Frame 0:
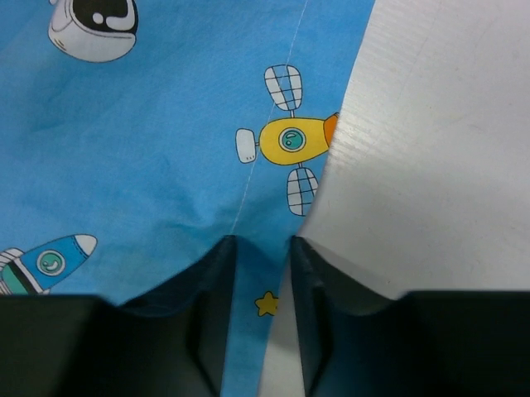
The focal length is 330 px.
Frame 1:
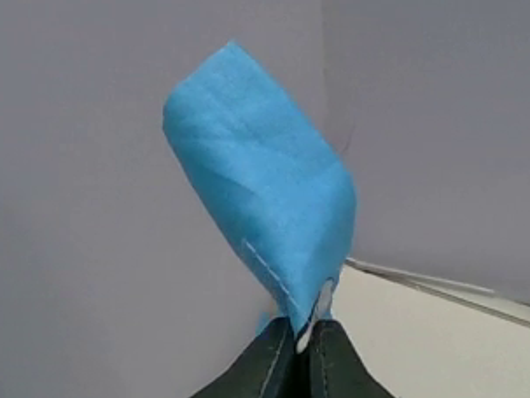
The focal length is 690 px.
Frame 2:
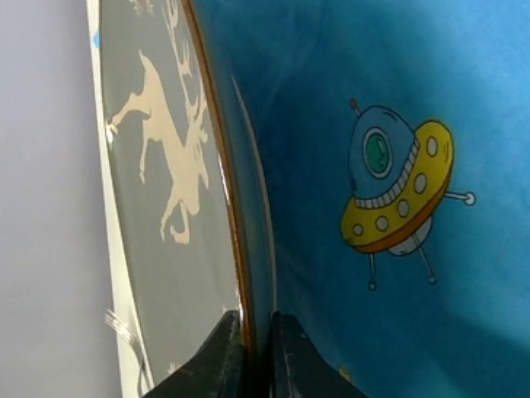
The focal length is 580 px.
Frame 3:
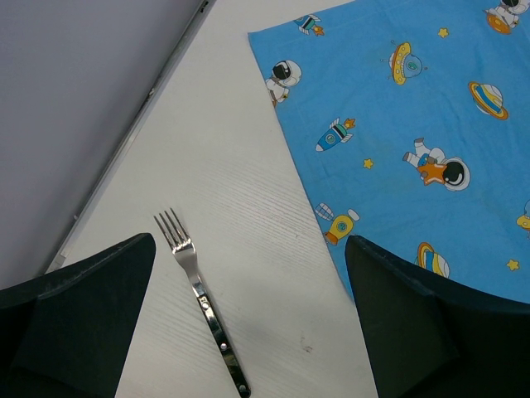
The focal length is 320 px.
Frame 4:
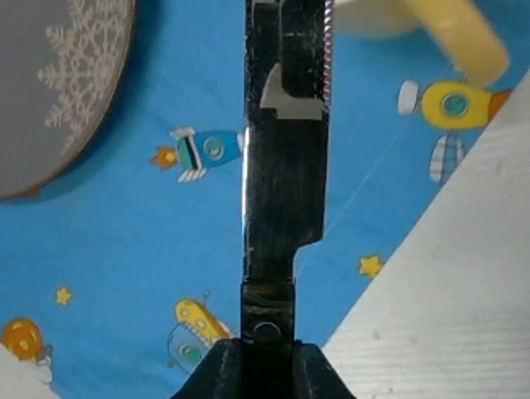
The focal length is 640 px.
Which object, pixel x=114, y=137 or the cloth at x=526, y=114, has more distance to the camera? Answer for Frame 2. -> pixel x=114, y=137
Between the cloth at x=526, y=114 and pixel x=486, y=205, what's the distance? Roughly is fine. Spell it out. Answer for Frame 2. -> two centimetres
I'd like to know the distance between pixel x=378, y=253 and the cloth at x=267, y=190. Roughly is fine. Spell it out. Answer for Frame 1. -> sixty-six centimetres
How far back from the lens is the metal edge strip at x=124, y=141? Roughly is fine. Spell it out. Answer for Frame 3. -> forty-one centimetres
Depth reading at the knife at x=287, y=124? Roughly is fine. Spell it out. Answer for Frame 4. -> thirteen centimetres
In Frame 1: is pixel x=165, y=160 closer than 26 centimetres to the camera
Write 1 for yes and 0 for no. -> 0
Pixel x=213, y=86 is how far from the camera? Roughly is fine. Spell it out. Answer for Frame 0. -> fourteen centimetres
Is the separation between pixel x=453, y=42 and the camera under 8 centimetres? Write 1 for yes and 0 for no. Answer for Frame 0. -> 0
